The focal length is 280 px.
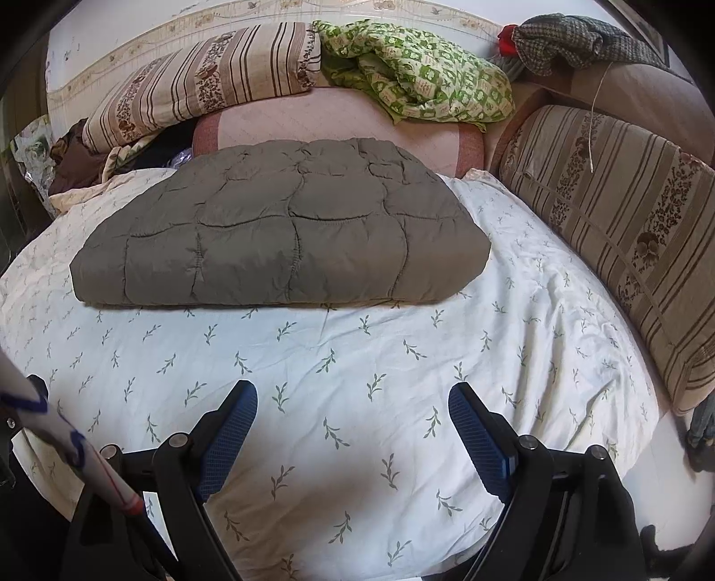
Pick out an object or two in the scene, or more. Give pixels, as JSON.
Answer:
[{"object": "striped cushion", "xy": [626, 233]}]

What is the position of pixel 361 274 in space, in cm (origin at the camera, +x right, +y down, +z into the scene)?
(0.7, -3.0, 24.4)

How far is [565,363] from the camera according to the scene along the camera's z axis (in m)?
0.22

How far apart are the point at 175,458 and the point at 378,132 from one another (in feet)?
2.31

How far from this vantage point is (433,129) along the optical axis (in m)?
0.57

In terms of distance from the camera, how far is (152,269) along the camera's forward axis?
0.22m

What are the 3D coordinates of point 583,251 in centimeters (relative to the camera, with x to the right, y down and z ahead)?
(46.0, -11.3, 39.7)

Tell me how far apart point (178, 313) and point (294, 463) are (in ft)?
0.69

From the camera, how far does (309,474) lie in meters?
0.17

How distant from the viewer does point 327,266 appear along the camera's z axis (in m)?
0.24

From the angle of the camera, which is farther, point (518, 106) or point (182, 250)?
point (518, 106)

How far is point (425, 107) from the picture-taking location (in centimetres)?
47.4

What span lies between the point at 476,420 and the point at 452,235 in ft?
0.68

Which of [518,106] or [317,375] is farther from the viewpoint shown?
[518,106]

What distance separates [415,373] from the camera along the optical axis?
0.23 metres

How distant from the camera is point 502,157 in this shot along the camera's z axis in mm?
609

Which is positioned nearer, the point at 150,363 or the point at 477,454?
the point at 477,454

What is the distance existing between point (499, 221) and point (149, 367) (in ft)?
1.93
